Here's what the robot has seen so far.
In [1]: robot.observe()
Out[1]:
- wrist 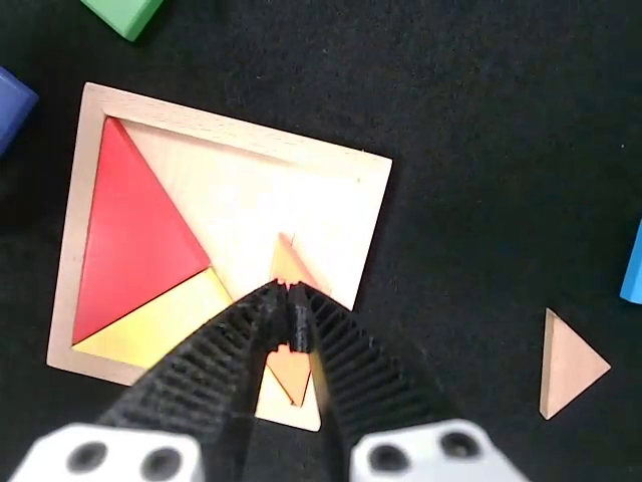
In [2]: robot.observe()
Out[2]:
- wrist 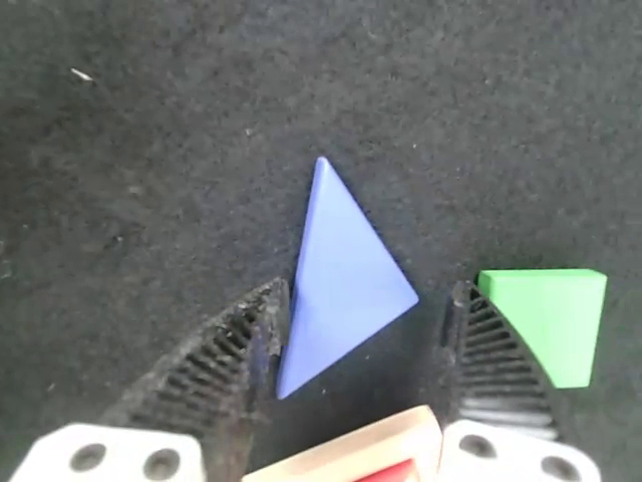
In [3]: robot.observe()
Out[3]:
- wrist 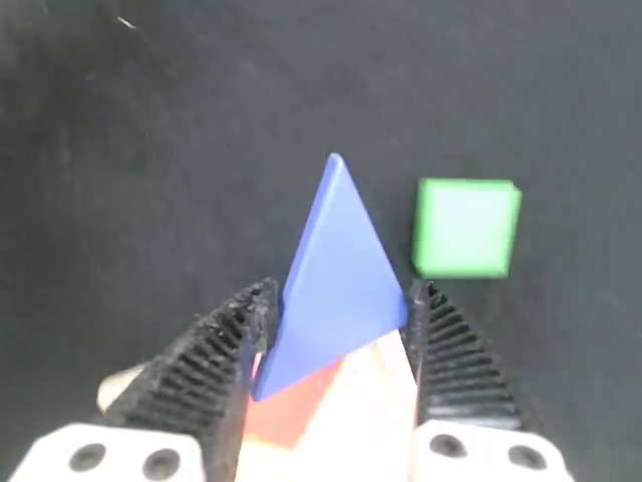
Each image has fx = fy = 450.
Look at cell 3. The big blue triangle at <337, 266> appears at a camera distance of 4.9 inches.
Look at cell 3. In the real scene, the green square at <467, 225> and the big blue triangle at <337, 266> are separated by 2.8 inches, point to point.
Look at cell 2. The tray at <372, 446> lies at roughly 5.4 inches from the camera.
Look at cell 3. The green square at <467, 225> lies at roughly 6.7 inches from the camera.
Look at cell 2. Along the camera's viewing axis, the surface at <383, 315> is 5.3 inches out.
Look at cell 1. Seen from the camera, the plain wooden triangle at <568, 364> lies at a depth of 7.8 inches.
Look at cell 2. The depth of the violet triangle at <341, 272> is 5.1 inches.
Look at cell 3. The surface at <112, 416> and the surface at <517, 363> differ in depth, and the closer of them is the surface at <112, 416>.
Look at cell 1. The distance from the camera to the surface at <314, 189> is 7.3 inches.
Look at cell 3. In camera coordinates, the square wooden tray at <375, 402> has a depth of 7.9 inches.
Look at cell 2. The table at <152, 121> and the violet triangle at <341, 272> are 2.5 inches apart.
